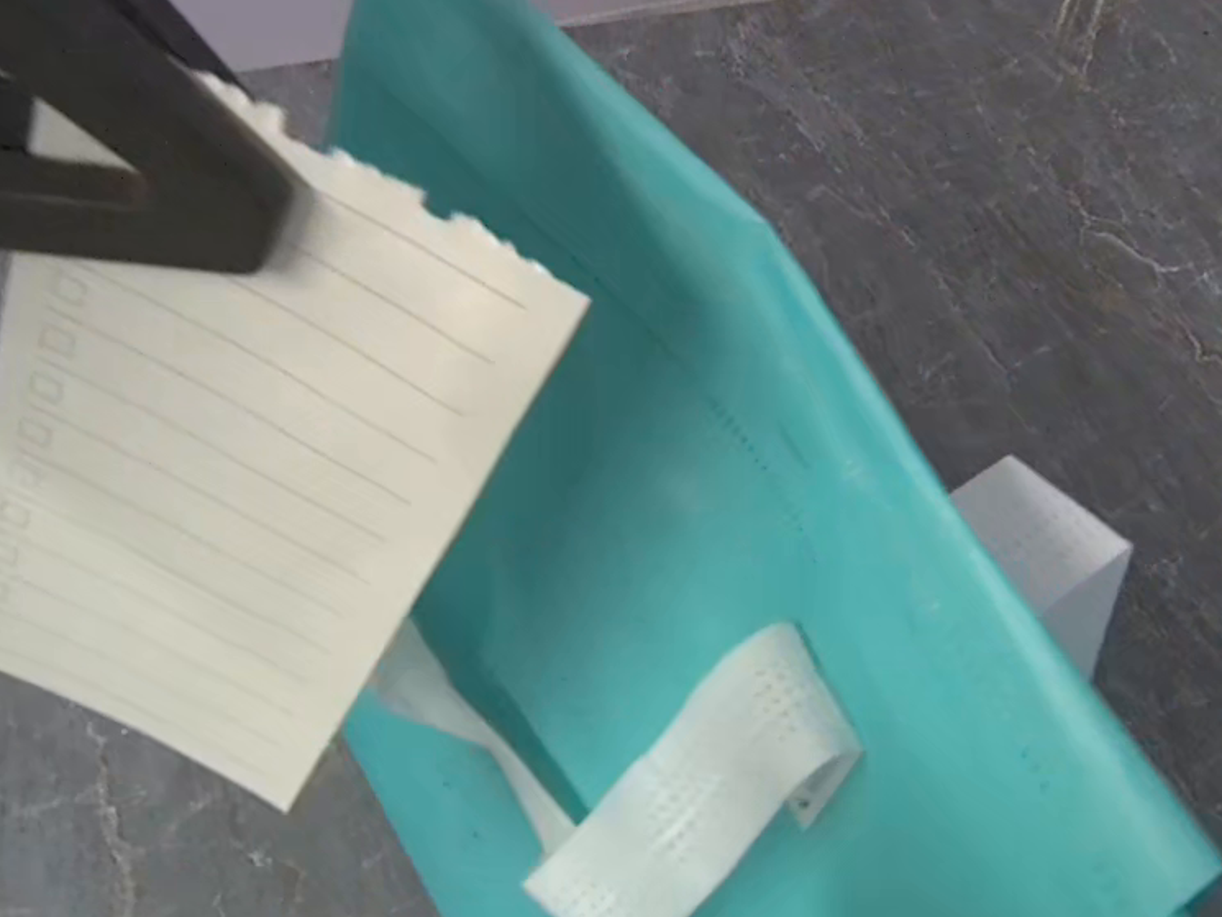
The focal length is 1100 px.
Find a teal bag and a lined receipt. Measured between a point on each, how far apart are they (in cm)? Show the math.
Teal bag: pixel (715, 497), depth ≈ 19.1 cm
Lined receipt: pixel (233, 435), depth ≈ 15.4 cm
Offset across the image ≈ 6.9 cm
Depth offset = 19.1 - 15.4 = 3.7 cm
Straight-line distance = √(offset across the image² + depth offset²) = √(6.9² + 3.7²) = 7.8 cm
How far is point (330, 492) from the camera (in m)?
0.153
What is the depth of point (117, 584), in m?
0.171
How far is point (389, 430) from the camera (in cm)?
14.8
